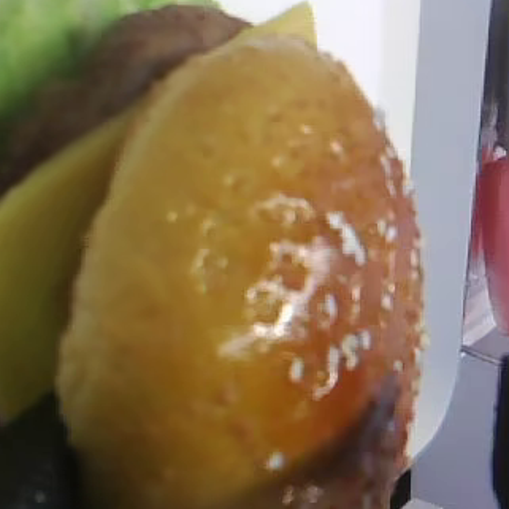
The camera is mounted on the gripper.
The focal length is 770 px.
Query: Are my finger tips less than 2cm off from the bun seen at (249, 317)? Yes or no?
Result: no
